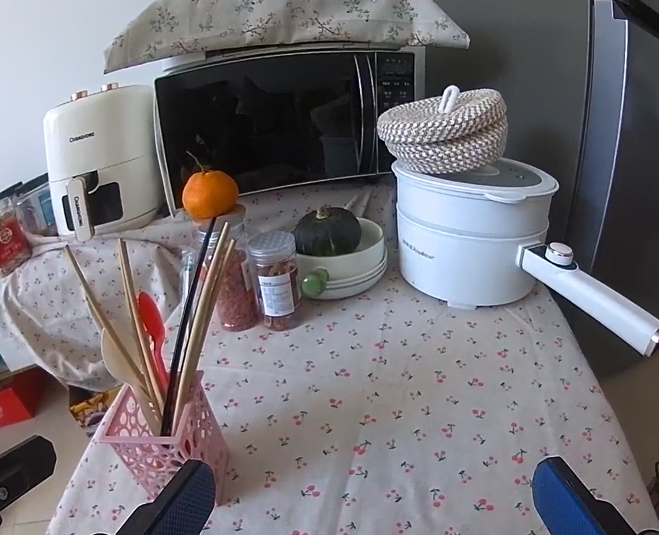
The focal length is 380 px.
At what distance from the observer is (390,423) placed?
0.346 metres

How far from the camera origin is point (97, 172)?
1.962ft

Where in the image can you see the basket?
(169, 435)

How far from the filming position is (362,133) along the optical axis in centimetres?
65.6

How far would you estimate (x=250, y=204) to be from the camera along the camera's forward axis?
0.693 metres

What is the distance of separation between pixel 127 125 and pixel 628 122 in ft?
2.686

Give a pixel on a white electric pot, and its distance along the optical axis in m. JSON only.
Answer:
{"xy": [469, 240], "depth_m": 0.444}

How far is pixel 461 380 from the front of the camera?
38.6 centimetres

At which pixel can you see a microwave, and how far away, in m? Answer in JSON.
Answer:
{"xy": [281, 122], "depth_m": 0.620}

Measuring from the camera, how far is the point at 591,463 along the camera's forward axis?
0.851 feet

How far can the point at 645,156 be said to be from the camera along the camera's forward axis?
17.46 inches

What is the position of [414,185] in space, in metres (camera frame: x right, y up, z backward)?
(0.102, 0.105, -0.461)

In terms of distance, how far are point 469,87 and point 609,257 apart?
1.543 ft

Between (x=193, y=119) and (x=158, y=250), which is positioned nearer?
(x=193, y=119)

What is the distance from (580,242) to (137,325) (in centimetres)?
62.0

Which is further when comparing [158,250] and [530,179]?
[158,250]

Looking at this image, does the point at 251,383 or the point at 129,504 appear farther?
the point at 251,383

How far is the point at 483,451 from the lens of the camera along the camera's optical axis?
300 mm

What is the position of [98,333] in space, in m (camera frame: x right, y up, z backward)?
(-0.460, -0.103, -0.650)

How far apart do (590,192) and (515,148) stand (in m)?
0.192
